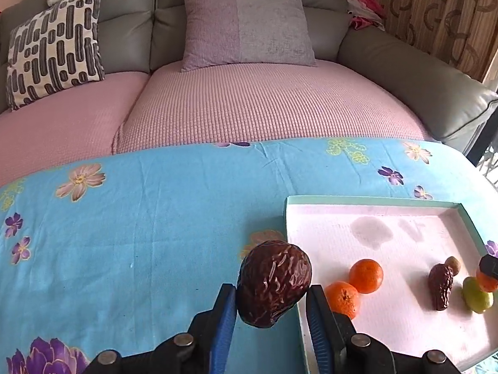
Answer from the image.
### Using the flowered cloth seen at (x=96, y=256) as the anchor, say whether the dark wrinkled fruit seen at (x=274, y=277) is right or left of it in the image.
right

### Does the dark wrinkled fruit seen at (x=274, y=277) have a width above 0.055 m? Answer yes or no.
No

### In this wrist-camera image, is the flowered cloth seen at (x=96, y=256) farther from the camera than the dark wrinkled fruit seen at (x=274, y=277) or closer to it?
farther

